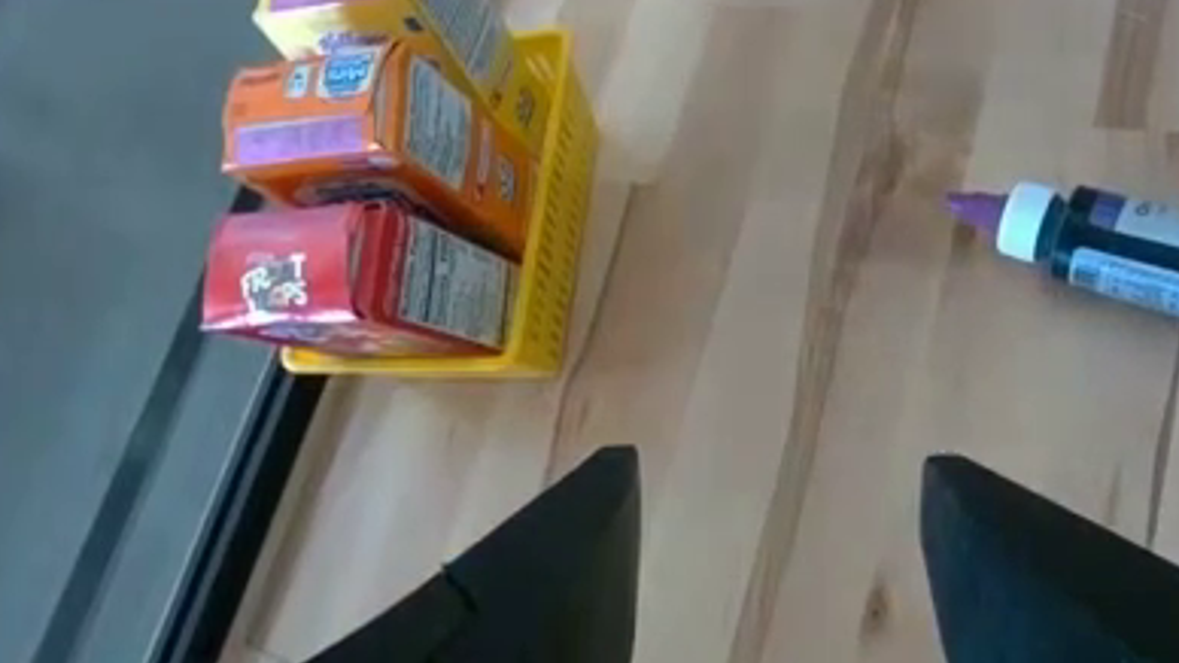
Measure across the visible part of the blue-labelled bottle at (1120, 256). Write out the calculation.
Actual size ≈ 3.3 cm
Edge pixels: (1111, 295), (1135, 201)
Size in the image = √((1135 − 1111)² + (295 − 201)²) = 97 px
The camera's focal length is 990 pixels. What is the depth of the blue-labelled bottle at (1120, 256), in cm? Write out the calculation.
Depth = focal length × actual size ÷ size in the image = 990 × 3.3 ÷ 97 = 33.7 cm
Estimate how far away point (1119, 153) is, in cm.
37.3
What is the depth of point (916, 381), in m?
0.369
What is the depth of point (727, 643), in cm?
35.9
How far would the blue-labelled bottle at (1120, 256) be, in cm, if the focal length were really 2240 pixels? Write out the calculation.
Depth = focal length × actual size ÷ size in the image = 2240 × 3.3 ÷ 97 = 76.2 cm
